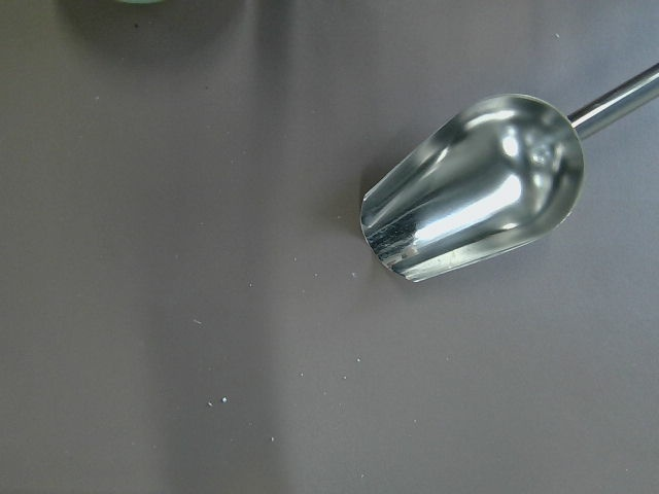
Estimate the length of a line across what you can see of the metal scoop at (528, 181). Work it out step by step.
Physical size ≈ 9.5 cm
Endpoints: (483, 100), (554, 227)
Apparent size = √((554 − 483)² + (227 − 100)²) = 145 px
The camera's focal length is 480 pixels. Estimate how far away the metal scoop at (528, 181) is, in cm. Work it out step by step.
Distance = focal length × physical size ÷ apparent size = 480 × 9.5 ÷ 145 = 31.4 cm
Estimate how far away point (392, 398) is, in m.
0.350
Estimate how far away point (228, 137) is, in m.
0.341
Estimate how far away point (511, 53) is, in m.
0.341
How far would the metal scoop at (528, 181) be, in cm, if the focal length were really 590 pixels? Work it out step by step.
Distance = focal length × physical size ÷ apparent size = 590 × 9.5 ÷ 145 = 38.7 cm
